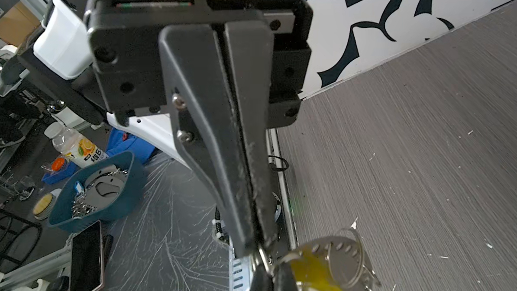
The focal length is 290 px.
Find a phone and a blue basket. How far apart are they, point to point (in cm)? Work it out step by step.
Phone: at (87, 242), depth ~ 66.6 cm
Blue basket: at (122, 206), depth ~ 69.6 cm
Difference in the image plane ~ 9.4 cm
Depth difference = 69.6 - 66.6 = 3.0 cm
Distance = sqrt(difference in the image plane**2 + depth difference**2) = sqrt(9.4**2 + 3.0**2) = 9.9 cm
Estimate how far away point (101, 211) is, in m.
0.684
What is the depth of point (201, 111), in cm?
10.0
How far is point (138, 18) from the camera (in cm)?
11.1
